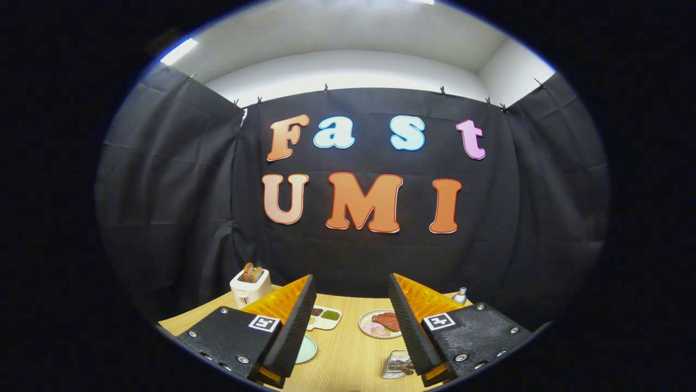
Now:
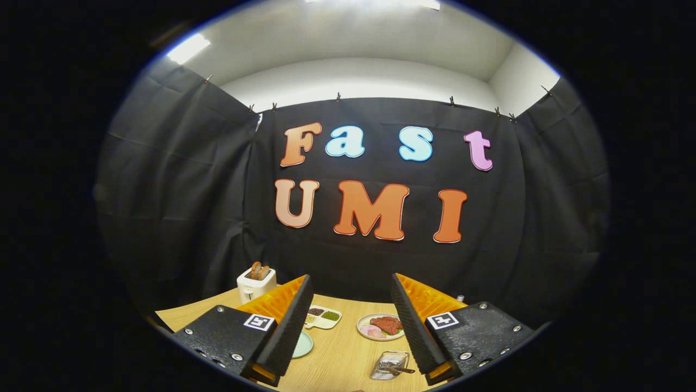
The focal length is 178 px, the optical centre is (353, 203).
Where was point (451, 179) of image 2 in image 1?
[444, 168]
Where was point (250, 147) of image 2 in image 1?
[236, 143]
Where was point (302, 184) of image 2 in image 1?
[291, 178]
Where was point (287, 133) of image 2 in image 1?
[273, 126]
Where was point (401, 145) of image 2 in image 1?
[392, 134]
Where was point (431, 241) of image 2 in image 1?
[427, 232]
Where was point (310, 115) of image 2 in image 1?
[296, 107]
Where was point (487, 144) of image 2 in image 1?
[479, 133]
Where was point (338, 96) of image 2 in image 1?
[325, 87]
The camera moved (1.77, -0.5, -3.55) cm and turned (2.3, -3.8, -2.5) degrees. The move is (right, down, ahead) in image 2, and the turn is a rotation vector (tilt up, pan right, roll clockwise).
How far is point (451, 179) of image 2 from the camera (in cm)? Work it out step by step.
In image 1: (444, 168)
Lens distortion: too large to triangulate
Estimated depth ≈ 79.4 cm
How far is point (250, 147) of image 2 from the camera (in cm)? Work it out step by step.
In image 1: (236, 143)
Lens distortion: too large to triangulate
Estimated depth ≈ 109.2 cm
